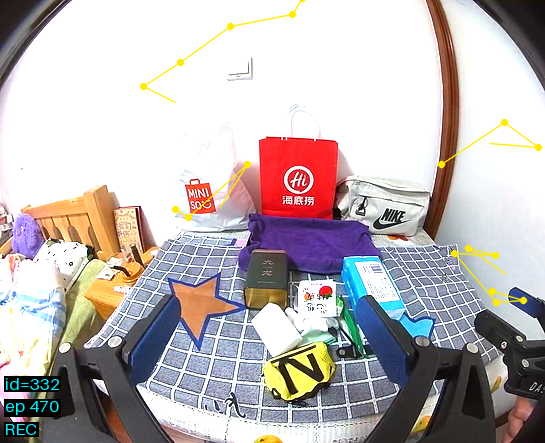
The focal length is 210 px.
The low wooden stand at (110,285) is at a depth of 63 cm.
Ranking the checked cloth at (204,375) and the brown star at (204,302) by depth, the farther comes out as the brown star.
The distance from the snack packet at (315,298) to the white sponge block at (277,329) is 8 cm.
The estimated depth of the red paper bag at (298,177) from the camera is 59 cm.
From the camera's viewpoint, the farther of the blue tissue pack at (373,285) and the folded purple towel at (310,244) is the folded purple towel.
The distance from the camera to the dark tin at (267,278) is 38 cm.
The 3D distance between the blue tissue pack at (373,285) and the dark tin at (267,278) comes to 20 cm.
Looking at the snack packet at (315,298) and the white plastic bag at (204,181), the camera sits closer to the snack packet.
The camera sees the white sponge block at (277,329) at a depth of 30 cm.
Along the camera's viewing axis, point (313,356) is 28 cm out.
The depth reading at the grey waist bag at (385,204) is 58 cm.
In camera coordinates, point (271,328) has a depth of 31 cm.
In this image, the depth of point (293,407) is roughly 22 cm.
